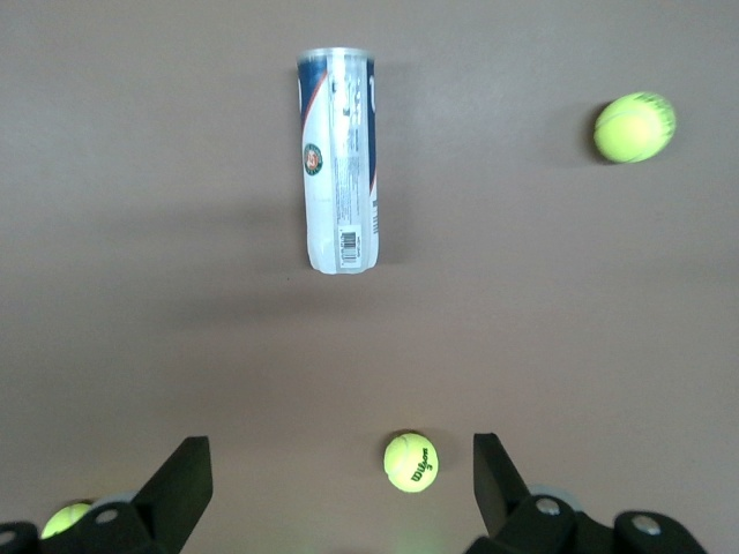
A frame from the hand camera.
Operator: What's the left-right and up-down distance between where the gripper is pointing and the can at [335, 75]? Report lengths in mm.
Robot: left: 21 millimeters and up: 217 millimeters
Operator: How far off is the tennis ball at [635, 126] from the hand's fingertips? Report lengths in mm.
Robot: 424 millimeters
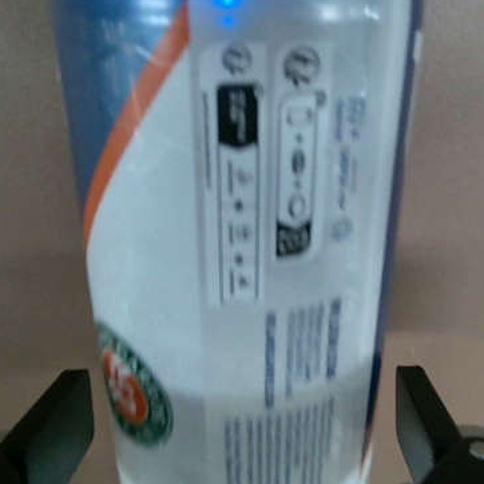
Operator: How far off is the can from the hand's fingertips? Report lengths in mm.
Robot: 119 millimeters
